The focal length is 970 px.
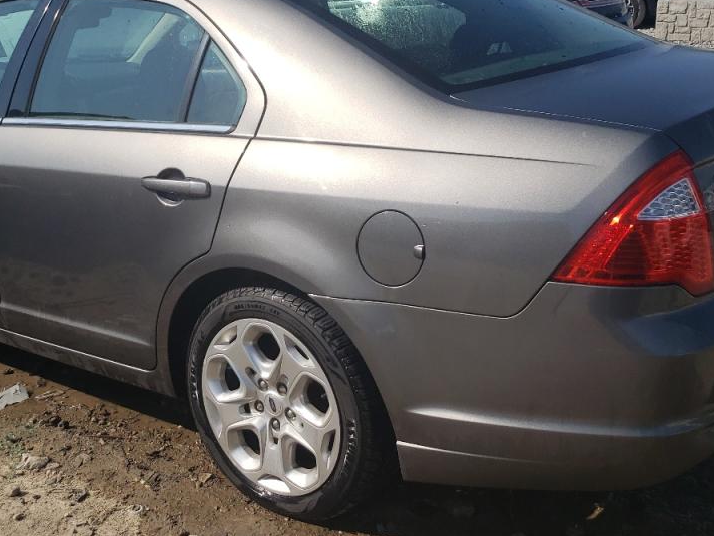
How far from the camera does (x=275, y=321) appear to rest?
2.75m

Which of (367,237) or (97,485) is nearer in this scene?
(367,237)

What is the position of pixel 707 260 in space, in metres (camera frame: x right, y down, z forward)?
(0.83, -0.02, 2.37)

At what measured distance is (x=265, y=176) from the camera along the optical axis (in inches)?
107

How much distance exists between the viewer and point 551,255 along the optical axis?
7.60 ft

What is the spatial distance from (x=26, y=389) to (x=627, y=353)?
104 inches

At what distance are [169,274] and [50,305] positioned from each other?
0.70 meters

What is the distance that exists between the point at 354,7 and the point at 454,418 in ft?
4.21

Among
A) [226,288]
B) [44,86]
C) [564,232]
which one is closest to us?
[564,232]

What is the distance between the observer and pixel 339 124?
265cm

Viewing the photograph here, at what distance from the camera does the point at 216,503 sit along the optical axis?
10.3ft

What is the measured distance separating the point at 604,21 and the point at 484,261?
1.55 m

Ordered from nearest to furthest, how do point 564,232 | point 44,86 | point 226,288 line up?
point 564,232 → point 226,288 → point 44,86

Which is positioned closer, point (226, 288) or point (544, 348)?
point (544, 348)

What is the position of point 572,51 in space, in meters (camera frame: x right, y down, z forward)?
(0.67, -0.68, 3.10)

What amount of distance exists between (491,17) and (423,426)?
1.39m

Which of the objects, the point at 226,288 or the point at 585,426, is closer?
the point at 585,426

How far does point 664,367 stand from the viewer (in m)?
2.31

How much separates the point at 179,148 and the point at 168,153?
0.14 ft

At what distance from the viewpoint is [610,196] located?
228cm

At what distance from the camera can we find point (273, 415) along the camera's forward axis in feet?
9.54

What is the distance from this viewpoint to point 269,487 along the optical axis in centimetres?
297

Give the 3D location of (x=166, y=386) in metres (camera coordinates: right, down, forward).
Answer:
(-0.63, 0.39, 3.18)
